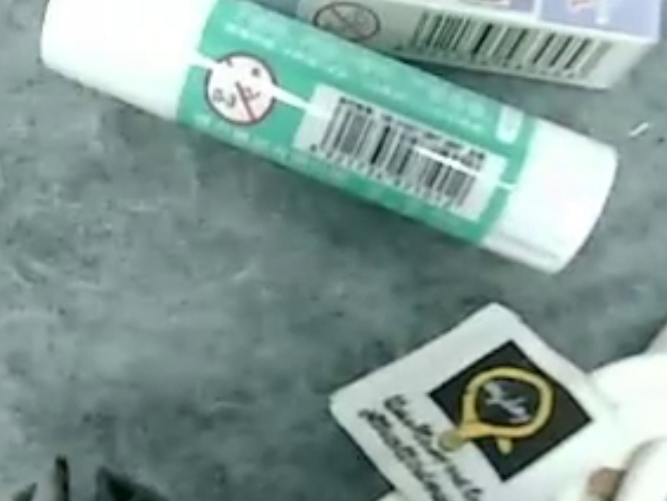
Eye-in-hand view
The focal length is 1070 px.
In camera coordinates, the surface at column 590, row 256 has a depth of one hundred sixty-four millimetres.
The direct distance between the surface at column 98, row 50 and the surface at column 334, row 164 works out to thirty-eight millimetres.
The surface at column 334, row 164 sits one hundred fifty-seven millimetres from the camera.
The distance from the camera to the surface at column 625, row 190 comes out to one hundred sixty-seven millimetres.
The distance separating the surface at column 590, row 256 and the surface at column 334, row 43 is roughly forty-eight millimetres.
